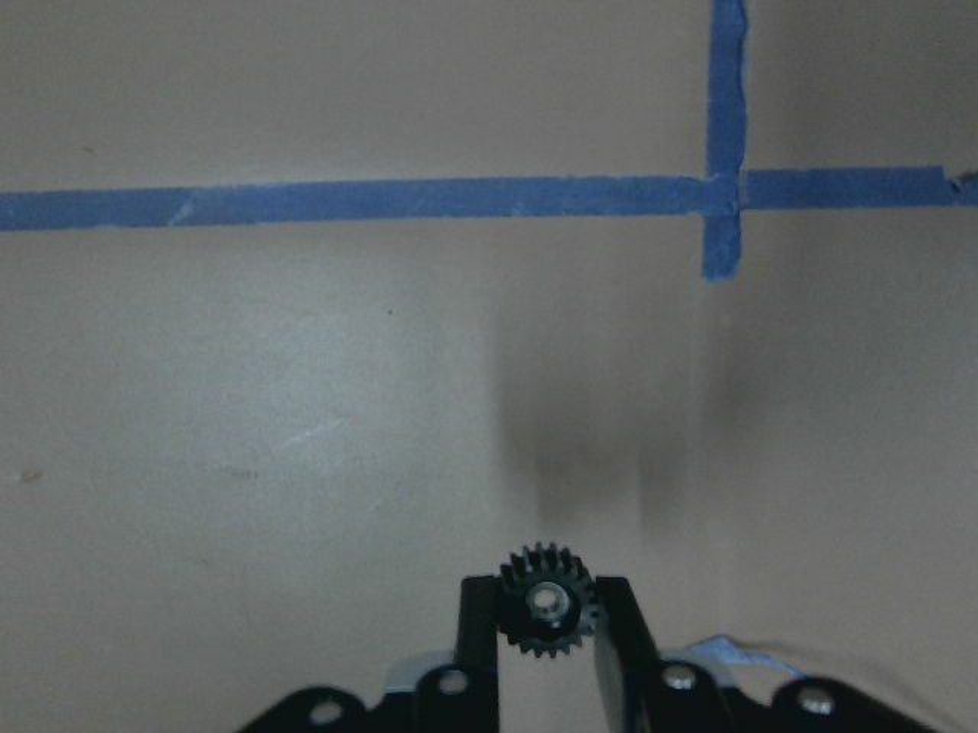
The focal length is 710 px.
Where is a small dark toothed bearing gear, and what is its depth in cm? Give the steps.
Pixel: (547, 607)
Edges: (549, 545), (549, 654)
Apparent size = 654 - 545 = 109 px
Real size ~ 2.2 cm
Depth = focal length * real size / apparent size = 710 * 2.2 / 109 = 14.3 cm
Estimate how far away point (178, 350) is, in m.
0.191
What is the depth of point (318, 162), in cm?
18.2
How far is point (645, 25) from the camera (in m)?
0.174
